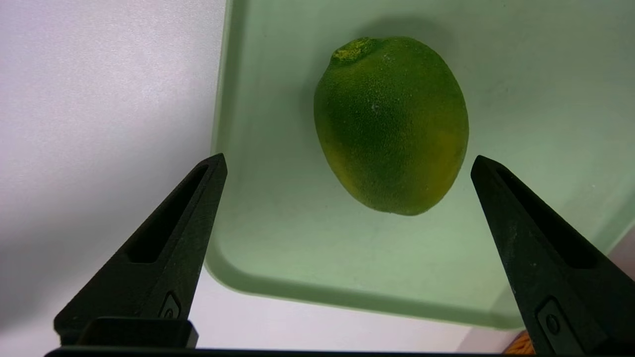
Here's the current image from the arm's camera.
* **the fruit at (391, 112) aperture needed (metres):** 0.062
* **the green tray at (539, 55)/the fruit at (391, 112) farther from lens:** green tray
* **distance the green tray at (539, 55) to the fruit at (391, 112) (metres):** 0.109
